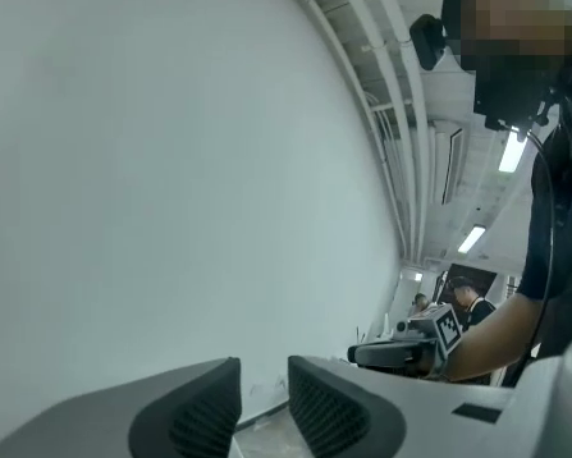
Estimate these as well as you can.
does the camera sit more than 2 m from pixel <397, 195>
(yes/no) Yes.
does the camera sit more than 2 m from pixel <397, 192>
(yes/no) Yes.
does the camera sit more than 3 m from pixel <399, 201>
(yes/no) Yes.
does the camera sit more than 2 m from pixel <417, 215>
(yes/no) Yes.
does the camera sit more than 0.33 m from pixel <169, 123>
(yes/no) Yes.
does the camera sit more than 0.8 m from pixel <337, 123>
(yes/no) Yes.
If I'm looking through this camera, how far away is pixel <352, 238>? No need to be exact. The camera is 2.3 m from pixel <352, 238>.
